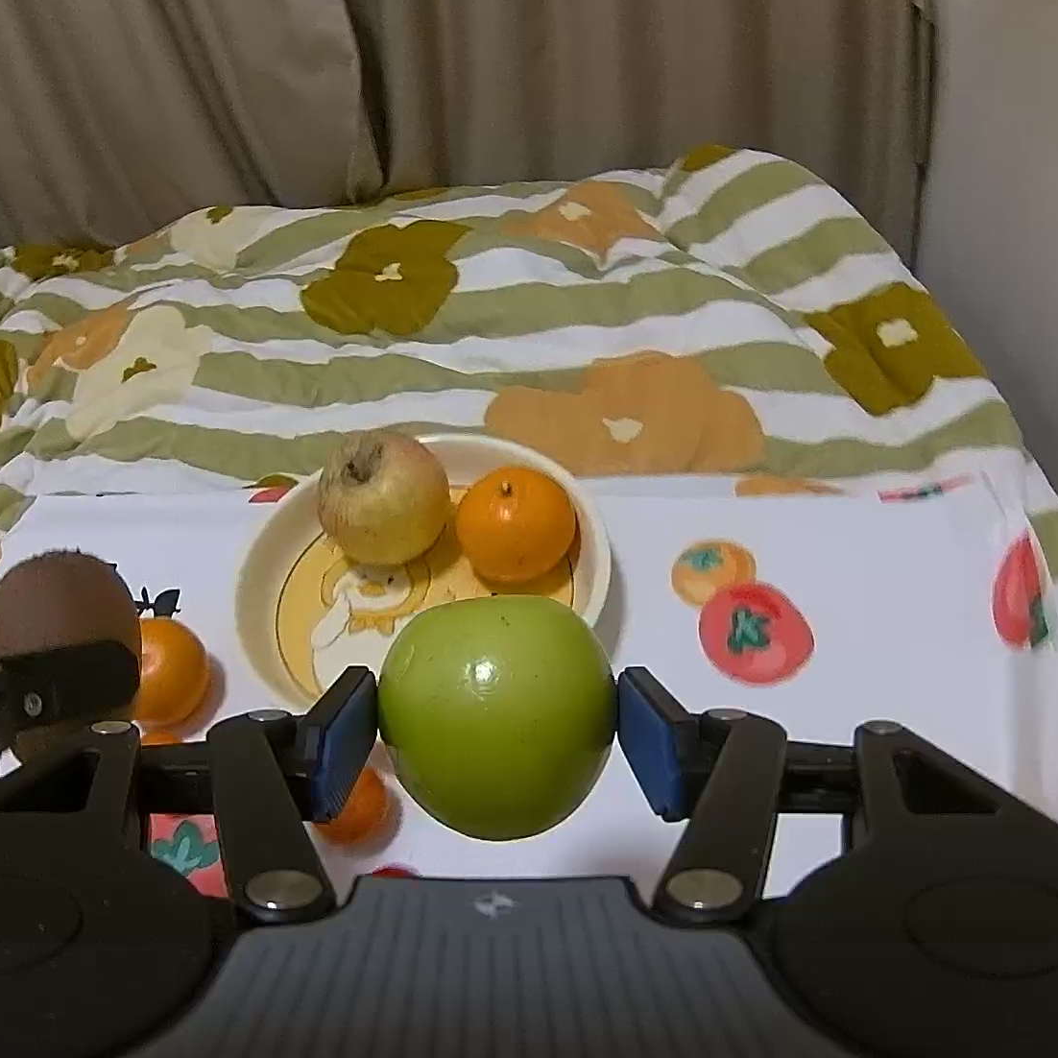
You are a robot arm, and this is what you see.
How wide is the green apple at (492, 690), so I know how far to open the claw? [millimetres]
45mm
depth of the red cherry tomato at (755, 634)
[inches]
13in
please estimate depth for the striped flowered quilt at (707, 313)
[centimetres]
79cm
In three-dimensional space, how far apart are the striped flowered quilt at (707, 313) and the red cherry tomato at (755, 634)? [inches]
22in
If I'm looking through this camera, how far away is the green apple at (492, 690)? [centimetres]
12cm
